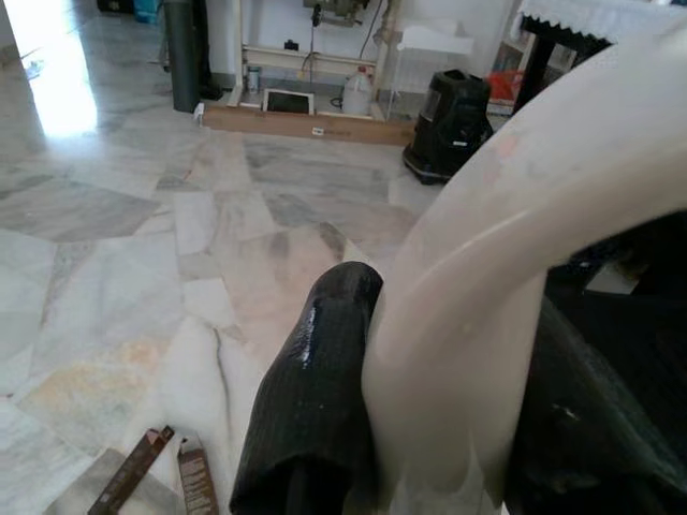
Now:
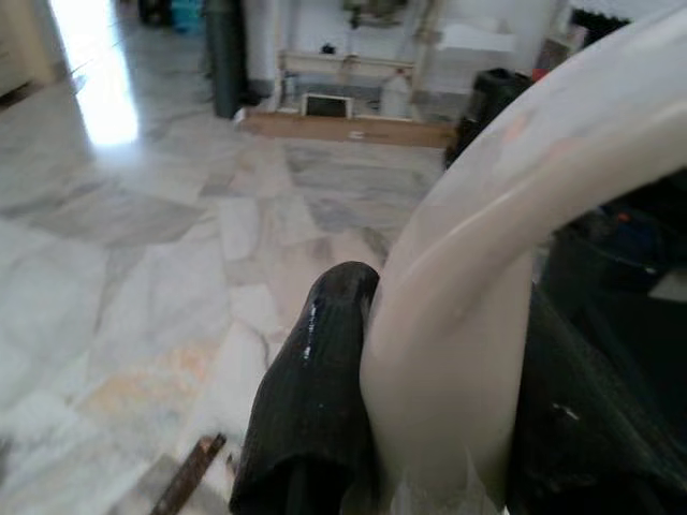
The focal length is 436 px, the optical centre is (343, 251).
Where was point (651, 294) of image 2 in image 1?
[587, 287]
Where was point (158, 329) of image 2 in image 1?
[107, 323]
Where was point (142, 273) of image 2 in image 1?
[92, 266]
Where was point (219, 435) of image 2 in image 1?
[167, 426]
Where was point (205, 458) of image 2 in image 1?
[152, 450]
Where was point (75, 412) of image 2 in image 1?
[16, 408]
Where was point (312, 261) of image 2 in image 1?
[269, 255]
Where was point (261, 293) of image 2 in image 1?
[215, 287]
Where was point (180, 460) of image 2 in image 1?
[126, 453]
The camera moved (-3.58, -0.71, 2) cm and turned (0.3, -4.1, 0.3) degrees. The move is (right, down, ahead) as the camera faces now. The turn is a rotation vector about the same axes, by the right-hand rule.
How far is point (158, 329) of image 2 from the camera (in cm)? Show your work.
Match in image 1: (107, 323)
Lens distortion: small
Without the rotation = (107, 323) rotated by (-0.3, 4.1, -0.3) degrees = (146, 324)
Shift in x = 146 - 158 = -12 px
Pixels from centre = 146 - 343 = -197 px
Depth = (focal length * move right - pixels from centre * move ahead) / shift = (436 * (-3.58) - (-197) * 2) / (-12) = (-1560.88 - (-394)) / (-12) = -1166.88 / (-12) = 97.2 cm
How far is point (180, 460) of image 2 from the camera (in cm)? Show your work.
Match in image 1: (126, 453)
Lens distortion: small
Without the rotation = (126, 453) rotated by (-0.3, 4.1, -0.3) degrees = (164, 450)
Shift in x = 164 - 180 = -16 px
Pixels from centre = 164 - 343 = -179 px
Depth = (focal length * move right - pixels from centre * move ahead) / shift = (436 * (-3.58) - (-179) * 2) / (-16) = (-1560.88 - (-358)) / (-16) = -1202.88 / (-16) = 75.2 cm
